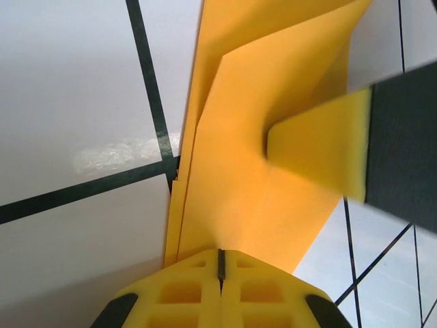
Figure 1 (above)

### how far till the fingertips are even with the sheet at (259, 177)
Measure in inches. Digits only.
1.0

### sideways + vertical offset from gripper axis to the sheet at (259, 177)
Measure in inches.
right 0.6 and up 0.8

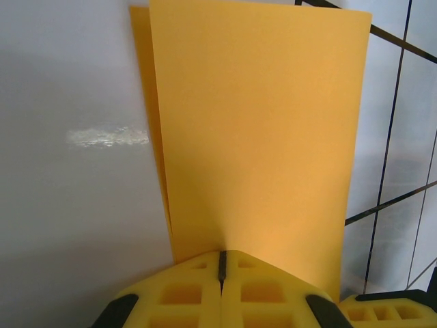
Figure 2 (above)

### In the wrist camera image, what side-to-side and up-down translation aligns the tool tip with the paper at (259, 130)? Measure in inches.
right 0.5 and up 1.6

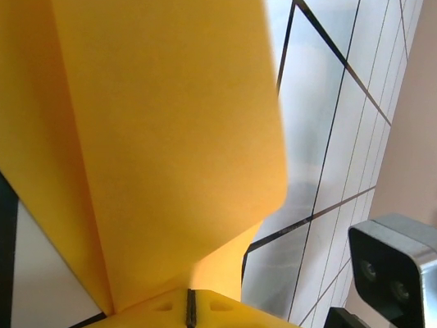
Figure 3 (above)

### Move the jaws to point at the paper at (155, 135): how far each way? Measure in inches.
left 0.3 and up 2.0

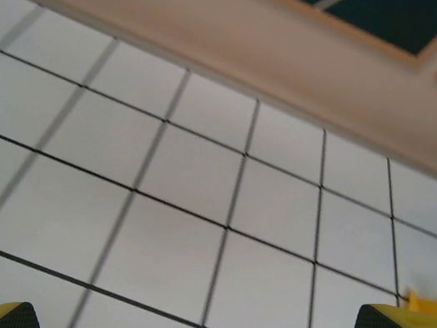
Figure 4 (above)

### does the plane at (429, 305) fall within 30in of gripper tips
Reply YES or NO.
YES.

